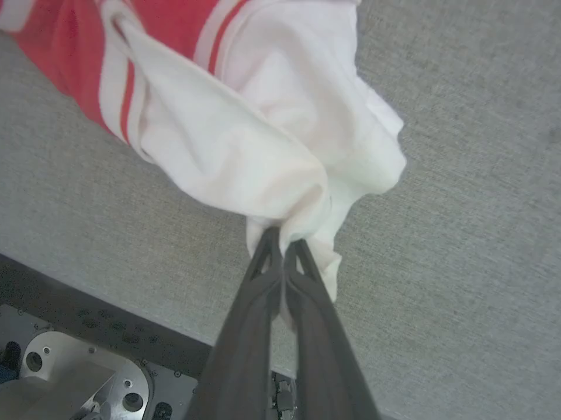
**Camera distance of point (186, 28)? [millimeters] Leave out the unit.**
113

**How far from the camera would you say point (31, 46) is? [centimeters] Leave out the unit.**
12.0

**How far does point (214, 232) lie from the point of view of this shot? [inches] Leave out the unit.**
5.5

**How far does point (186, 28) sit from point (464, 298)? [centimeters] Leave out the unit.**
16.8

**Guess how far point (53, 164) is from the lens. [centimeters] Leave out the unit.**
13.7

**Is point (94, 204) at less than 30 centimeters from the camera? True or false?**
true

